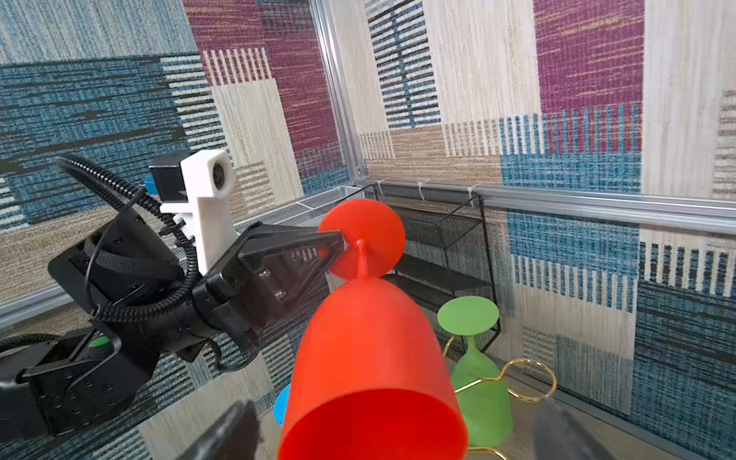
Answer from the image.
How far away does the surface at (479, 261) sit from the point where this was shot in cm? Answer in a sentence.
I'd say 73 centimetres.

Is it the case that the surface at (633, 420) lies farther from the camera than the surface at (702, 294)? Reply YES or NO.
YES

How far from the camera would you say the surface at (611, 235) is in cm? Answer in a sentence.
It's roughly 51 centimetres from the lens.

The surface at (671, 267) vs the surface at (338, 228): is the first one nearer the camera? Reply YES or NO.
NO

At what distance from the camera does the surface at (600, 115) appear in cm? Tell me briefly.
Roughly 45 centimetres.

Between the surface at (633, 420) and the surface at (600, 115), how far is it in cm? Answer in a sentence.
It's about 50 centimetres.

